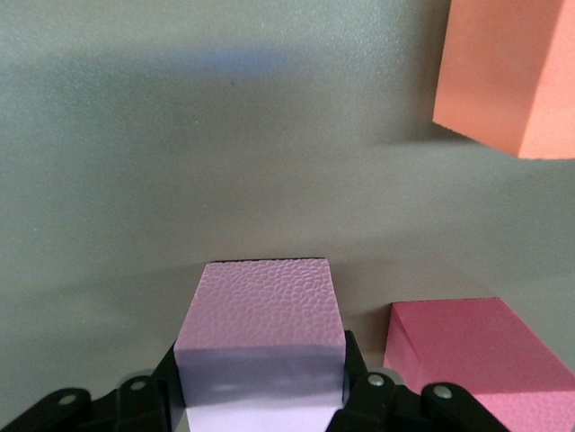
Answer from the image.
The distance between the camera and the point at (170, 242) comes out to 6.7 in.
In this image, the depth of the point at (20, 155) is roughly 5.9 in.
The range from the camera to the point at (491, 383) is 5.4 in.
